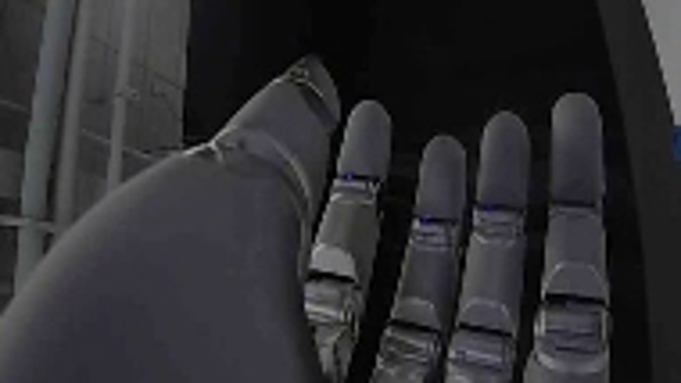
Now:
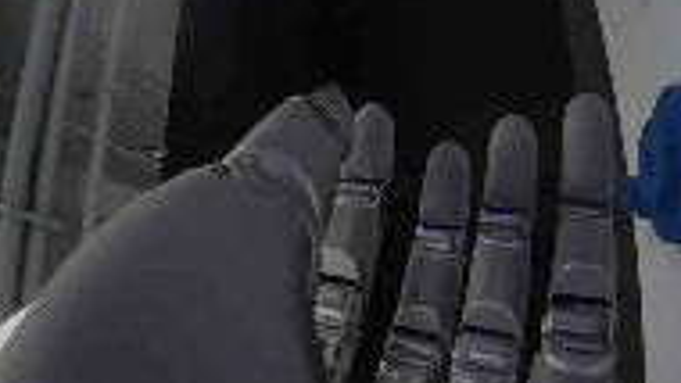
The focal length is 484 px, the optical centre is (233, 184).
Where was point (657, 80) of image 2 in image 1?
out of view
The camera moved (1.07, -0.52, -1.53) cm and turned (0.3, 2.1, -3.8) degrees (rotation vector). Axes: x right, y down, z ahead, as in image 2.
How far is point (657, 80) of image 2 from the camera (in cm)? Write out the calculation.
Match in image 1: out of view, so can't triangulate
Depth by eye: about 19.8 cm
